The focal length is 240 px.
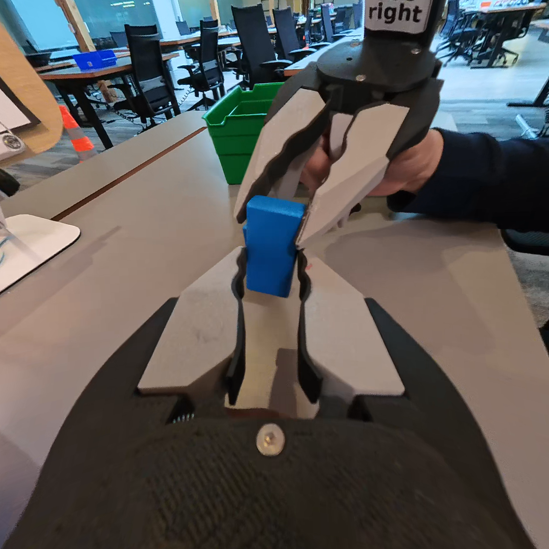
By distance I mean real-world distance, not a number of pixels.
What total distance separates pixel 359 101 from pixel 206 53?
4069 mm

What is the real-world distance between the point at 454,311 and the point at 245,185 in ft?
0.672

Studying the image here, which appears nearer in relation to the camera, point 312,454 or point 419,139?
point 312,454

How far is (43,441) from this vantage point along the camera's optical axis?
0.166 meters

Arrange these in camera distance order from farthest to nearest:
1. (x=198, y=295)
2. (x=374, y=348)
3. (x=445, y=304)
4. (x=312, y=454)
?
(x=445, y=304)
(x=198, y=295)
(x=374, y=348)
(x=312, y=454)

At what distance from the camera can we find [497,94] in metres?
3.132

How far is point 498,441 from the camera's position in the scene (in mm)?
148

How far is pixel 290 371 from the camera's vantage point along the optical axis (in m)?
0.186

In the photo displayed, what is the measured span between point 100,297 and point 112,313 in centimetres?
3.0

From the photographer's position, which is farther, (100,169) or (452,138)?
(100,169)

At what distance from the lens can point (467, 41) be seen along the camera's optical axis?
440.0 cm

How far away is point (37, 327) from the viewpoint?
0.232 metres

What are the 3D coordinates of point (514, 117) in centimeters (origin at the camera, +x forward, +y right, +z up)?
(256.7, 256.8, 168.3)

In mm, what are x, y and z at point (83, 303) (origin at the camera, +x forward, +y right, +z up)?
(248, -198, -30)

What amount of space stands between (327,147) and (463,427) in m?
0.189

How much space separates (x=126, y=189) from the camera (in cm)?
42.2

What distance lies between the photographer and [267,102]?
468 millimetres
